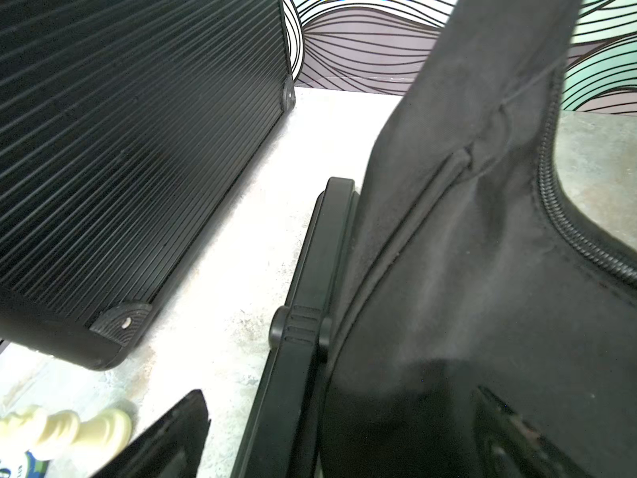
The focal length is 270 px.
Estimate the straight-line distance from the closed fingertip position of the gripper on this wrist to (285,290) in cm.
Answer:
11.2

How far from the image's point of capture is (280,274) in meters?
0.21

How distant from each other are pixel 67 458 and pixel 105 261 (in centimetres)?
10.4

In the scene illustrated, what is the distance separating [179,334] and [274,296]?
0.07 meters

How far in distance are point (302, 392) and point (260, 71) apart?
0.816 feet

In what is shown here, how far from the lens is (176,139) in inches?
6.94

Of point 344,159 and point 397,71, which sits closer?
point 344,159

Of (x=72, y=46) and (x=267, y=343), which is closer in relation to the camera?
(x=72, y=46)

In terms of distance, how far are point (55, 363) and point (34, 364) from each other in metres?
0.01

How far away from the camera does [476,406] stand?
0.08m

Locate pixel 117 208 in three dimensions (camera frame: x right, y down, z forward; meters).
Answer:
(-0.105, -0.015, 0.149)

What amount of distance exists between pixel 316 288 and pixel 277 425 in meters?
0.07

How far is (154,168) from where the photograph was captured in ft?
0.54

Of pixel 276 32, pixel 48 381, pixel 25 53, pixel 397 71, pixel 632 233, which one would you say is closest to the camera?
pixel 25 53

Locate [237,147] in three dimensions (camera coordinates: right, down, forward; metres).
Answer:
(-0.070, -0.075, 0.241)

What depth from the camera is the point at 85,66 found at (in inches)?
4.82

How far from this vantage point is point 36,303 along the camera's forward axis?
123mm

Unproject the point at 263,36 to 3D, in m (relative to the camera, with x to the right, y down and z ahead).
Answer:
(-0.048, -0.169, 0.245)

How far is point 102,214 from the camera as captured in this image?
0.468 ft

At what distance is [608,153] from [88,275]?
440 millimetres

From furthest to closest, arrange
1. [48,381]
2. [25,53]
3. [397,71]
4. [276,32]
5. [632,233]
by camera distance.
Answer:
1. [397,71]
2. [276,32]
3. [632,233]
4. [48,381]
5. [25,53]

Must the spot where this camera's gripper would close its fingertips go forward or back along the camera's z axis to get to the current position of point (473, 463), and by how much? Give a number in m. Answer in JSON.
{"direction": "forward", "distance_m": 0.031}

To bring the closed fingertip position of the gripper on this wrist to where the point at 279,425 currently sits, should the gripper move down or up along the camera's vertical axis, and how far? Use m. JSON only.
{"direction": "down", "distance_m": 0.032}

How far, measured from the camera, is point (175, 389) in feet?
0.55

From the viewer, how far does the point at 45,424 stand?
123 mm

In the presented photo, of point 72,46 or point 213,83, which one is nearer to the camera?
point 72,46

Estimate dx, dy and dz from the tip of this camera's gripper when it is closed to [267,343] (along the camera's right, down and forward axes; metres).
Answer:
(-0.040, 0.013, 0.085)
